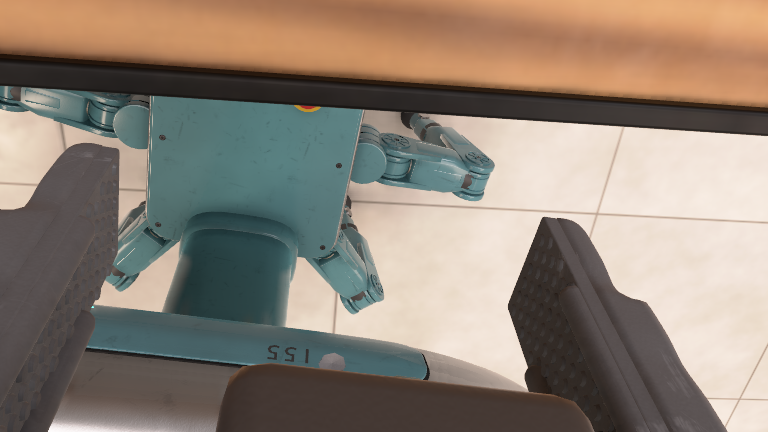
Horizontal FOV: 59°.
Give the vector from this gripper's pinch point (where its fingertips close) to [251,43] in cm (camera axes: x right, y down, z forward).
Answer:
(-3.4, -6.4, 7.6)

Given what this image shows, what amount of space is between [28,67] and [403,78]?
12.8 centimetres

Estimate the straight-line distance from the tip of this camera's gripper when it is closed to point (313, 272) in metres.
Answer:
1.224

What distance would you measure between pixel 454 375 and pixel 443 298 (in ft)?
3.599

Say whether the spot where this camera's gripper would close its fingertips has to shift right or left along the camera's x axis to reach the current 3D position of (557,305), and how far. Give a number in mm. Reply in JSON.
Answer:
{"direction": "right", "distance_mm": 49}

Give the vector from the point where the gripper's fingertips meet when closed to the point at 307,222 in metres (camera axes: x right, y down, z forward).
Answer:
(-0.100, 0.005, 0.836)

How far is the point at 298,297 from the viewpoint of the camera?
1.401 metres

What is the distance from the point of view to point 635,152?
4.168 ft

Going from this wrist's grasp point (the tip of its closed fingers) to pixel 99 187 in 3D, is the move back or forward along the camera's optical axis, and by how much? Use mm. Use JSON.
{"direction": "back", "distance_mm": 27}

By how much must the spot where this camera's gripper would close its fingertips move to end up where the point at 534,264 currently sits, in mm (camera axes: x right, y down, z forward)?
(48, 7, 1)

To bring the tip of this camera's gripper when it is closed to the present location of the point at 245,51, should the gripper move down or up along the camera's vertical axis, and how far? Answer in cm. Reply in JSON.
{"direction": "up", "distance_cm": 6.1}

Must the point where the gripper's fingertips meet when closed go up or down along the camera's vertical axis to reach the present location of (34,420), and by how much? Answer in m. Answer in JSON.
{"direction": "down", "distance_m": 0.029}

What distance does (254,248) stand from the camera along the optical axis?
92.7cm

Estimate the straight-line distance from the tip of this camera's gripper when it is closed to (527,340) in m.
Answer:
0.051

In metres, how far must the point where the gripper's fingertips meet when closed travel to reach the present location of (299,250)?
0.871

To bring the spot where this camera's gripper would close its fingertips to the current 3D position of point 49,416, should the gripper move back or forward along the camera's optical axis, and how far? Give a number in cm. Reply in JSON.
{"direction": "back", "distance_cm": 4.7}

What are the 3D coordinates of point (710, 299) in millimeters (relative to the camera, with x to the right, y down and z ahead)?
(713, 182, 1474)

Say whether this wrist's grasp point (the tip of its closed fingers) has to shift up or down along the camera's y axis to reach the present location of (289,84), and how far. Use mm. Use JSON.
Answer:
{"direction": "up", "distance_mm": 50}

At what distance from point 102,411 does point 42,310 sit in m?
0.197

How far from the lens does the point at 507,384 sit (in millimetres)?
351
